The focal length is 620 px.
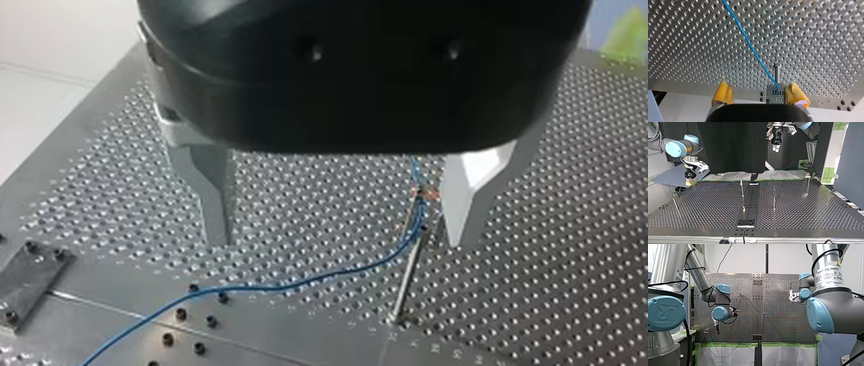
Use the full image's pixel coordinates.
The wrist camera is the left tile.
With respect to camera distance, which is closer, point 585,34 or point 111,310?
point 111,310

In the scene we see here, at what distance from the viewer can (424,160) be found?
0.790 m

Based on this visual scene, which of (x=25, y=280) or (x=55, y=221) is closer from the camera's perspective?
(x=25, y=280)

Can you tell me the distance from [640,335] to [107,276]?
52.5 cm

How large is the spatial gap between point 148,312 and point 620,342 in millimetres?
453

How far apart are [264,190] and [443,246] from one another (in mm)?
209

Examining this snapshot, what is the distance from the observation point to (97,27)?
6.004 feet

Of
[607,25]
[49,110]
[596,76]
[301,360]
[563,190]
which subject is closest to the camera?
[301,360]

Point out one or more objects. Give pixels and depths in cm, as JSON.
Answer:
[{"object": "mid-table post", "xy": [407, 276], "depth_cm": 57.2}]

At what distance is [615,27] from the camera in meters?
1.073

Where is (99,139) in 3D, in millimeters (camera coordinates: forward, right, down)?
(754, -276, -53)

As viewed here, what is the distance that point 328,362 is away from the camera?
21.87 inches

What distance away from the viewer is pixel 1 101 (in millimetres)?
1900

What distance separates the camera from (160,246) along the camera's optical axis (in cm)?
63.7

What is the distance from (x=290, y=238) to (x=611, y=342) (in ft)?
1.085

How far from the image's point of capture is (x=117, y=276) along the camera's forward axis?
60.1 centimetres

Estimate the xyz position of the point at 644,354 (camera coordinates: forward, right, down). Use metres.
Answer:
(0.601, 0.304, 0.163)

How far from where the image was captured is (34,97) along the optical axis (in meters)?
1.932
